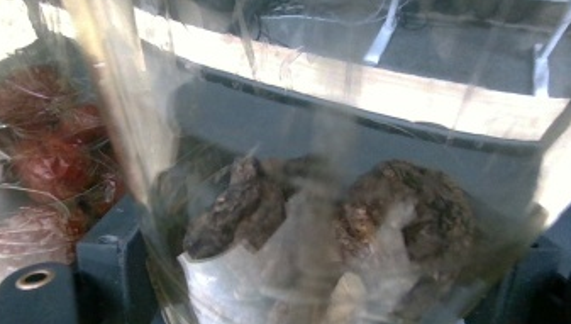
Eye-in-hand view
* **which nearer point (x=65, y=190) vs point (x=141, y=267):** point (x=141, y=267)
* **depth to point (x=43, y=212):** 9.6 centimeters
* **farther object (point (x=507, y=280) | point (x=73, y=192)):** point (x=73, y=192)
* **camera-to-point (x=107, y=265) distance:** 6.6 centimeters
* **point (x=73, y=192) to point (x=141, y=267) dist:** 4.3 centimeters
